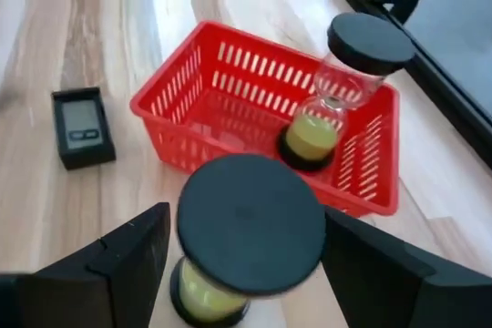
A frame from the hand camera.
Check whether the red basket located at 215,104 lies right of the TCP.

nope

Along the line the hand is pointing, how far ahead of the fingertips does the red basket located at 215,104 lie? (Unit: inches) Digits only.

6.4

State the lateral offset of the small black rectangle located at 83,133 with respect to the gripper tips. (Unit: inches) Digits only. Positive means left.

4.0

